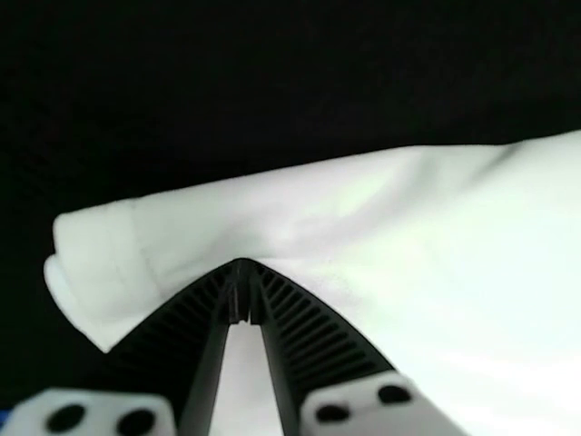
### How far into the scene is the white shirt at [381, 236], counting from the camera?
15.1 centimeters

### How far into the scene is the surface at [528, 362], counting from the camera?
16.7 centimeters

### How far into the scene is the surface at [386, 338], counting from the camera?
15.9 centimeters

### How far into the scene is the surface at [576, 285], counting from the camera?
16.0 centimeters

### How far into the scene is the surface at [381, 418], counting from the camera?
7.7 centimeters

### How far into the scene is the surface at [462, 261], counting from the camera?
15.7 centimeters

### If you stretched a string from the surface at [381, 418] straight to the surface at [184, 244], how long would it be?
8.9 centimeters

